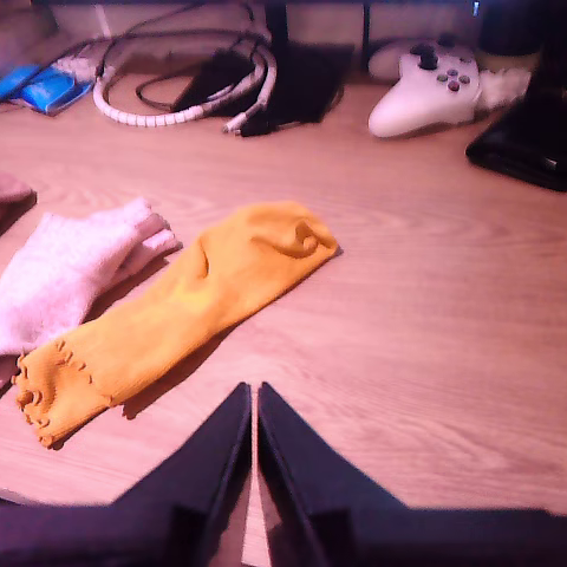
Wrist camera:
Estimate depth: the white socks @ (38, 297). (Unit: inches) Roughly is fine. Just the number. 16
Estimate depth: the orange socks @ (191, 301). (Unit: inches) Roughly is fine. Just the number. 15
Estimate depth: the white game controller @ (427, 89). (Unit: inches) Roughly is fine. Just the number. 20
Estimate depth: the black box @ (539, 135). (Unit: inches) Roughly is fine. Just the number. 18
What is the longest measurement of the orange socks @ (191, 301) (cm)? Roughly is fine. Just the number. 25
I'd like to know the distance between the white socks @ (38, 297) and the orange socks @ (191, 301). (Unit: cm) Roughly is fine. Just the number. 12
